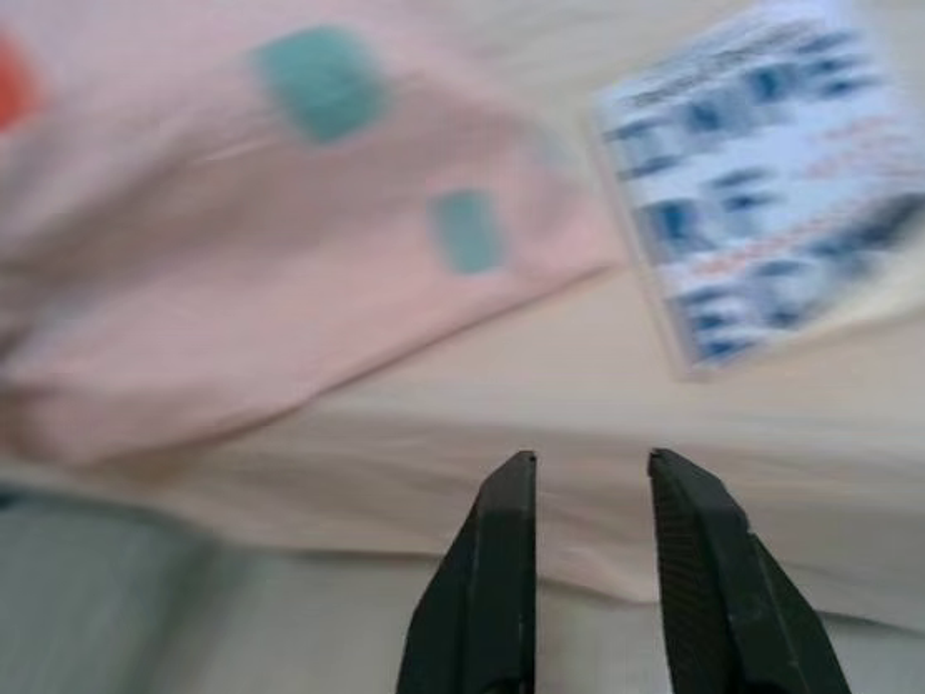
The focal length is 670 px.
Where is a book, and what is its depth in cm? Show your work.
Pixel: (782, 167)
Opposite edges: (643, 243), (903, 94)
Size in pixels = √((903 - 643)² + (243 - 94)²) = 300 px
Real size ≈ 15.3 cm
Distance = focal length × real size / size in pixels = 670 × 15.3 / 300 = 34.2 cm
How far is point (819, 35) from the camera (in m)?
0.377
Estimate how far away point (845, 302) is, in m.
0.314
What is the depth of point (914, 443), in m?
0.310
